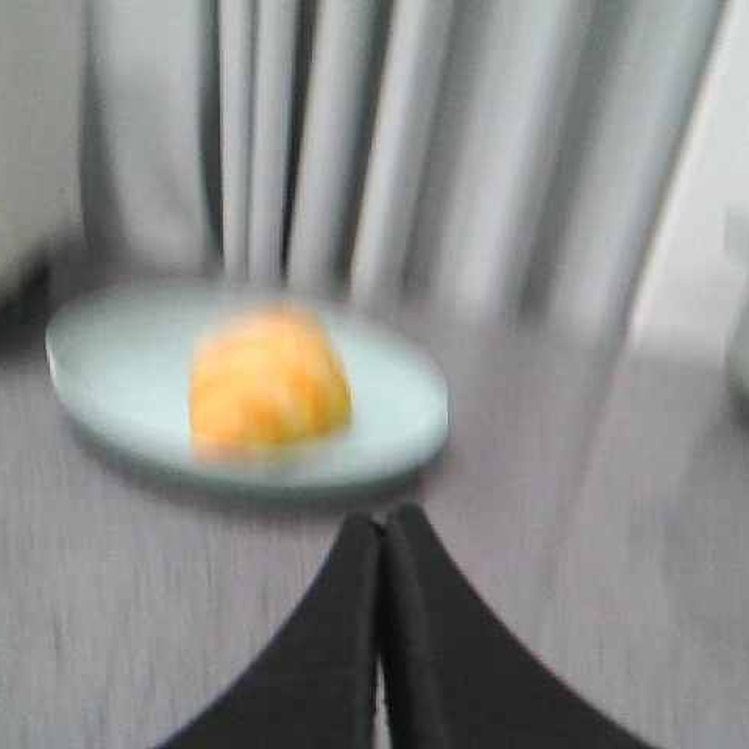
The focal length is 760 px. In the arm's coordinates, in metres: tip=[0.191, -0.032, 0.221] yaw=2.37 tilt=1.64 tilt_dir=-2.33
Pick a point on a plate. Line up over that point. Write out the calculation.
Plate: at (397, 414)
Where the gripper would land: below the image
Error right in the image ~ 0.025 m
Error up in the image ~ 0.309 m
Image right, in the arm's axes = (cos(yaw), sin(yaw)) = (cos(2.37), sin(2.37)) = (-0.717, 0.697)
Image up, in the arm's axes = (-sin(yaw), cos(yaw)) = (-0.697, -0.717)
Move = error right * image right + error up * image up = 0.025 * (-0.717, 0.697) + 0.309 * (-0.697, -0.717) = (-0.233, -0.204) m
Goal = tip + move = (0.191, -0.032) + (-0.233, -0.204) = (-0.042, -0.236) m
Distance to move = sqrt((-0.233)**2 + (-0.204)**2) = 0.310 m
Lined up already (within 0.02 m)? 0.310 >= 0.02, so no
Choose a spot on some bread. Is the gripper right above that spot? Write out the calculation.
Bread: at (270, 381)
Where the gripper would land: below the image
Error right in the image ~ -0.044 m
Error up in the image ~ 0.245 m
Image right, in the arm's axes = (cos(yaw), sin(yaw)) = (cos(2.37), sin(2.37)) = (-0.717, 0.697)
Image up, in the arm's axes = (-sin(yaw), cos(yaw)) = (-0.697, -0.717)
Move = error right * image right + error up * image up = -0.044 * (-0.717, 0.697) + 0.245 * (-0.697, -0.717) = (-0.139, -0.206) m
Goal = tip + move = (0.191, -0.032) + (-0.139, -0.206) = (0.052, -0.238) m
Distance to move = sqrt((-0.139)**2 + (-0.206)**2) = 0.249 m
Lined up (within 0.02 m)? 0.249 >= 0.02, so no
